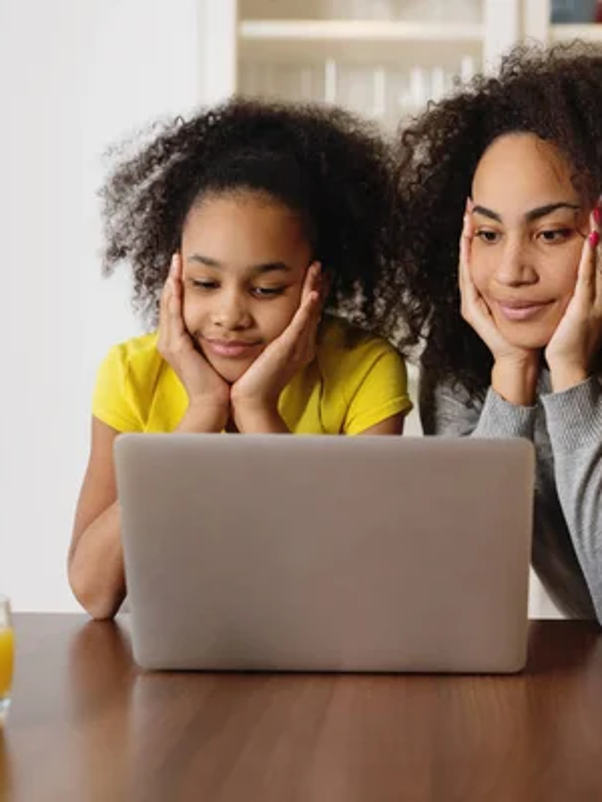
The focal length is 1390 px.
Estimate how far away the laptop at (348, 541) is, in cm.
106.6
